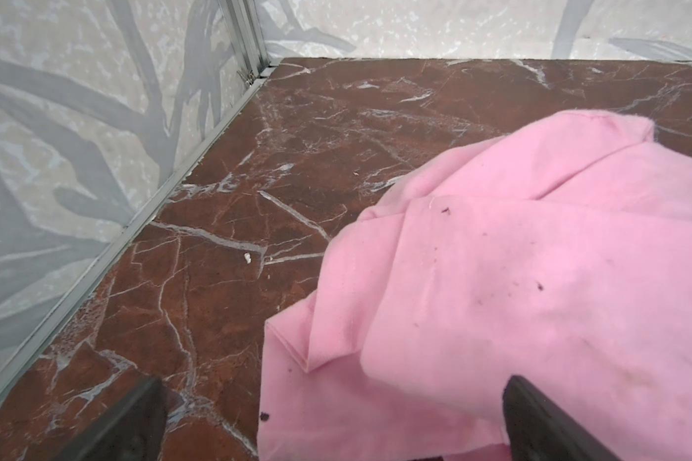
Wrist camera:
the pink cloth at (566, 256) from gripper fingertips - 3.9 in
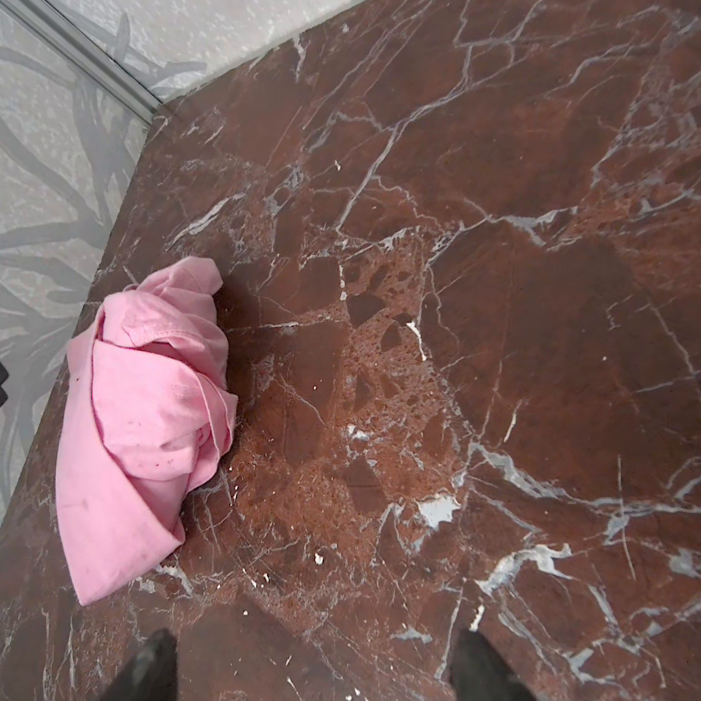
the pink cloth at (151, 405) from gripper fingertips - 10.1 in
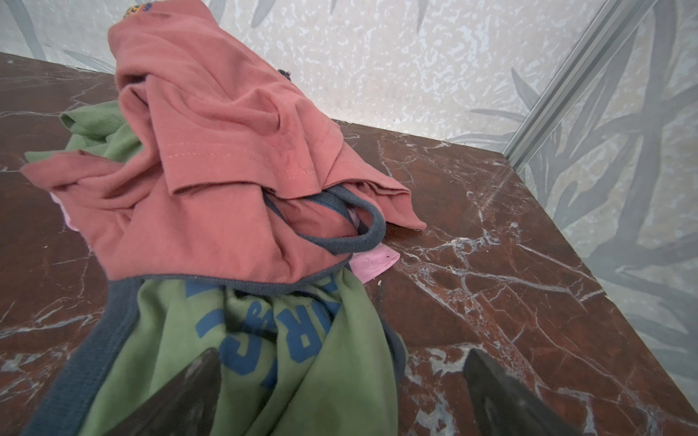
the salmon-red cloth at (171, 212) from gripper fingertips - 4.0 in
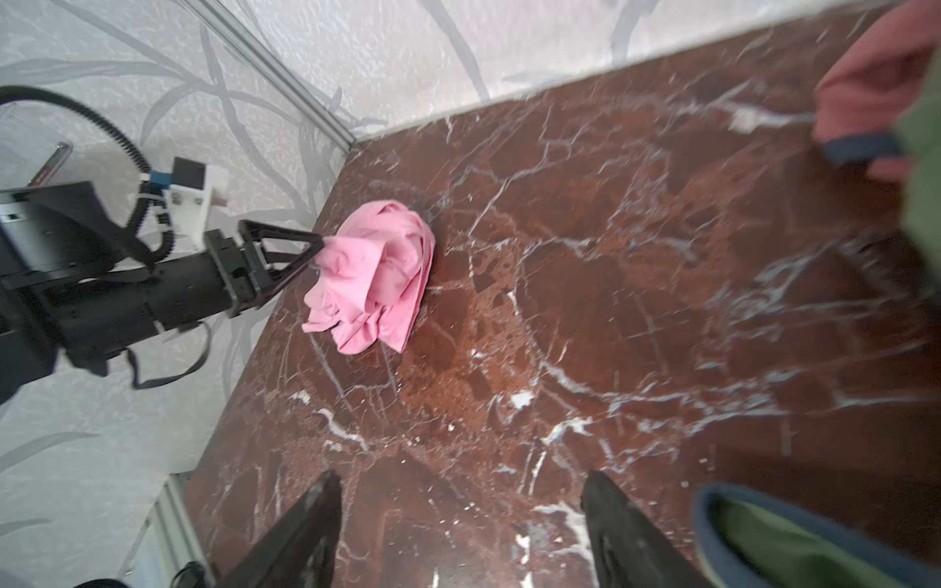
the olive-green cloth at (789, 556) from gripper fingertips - 7.3 in
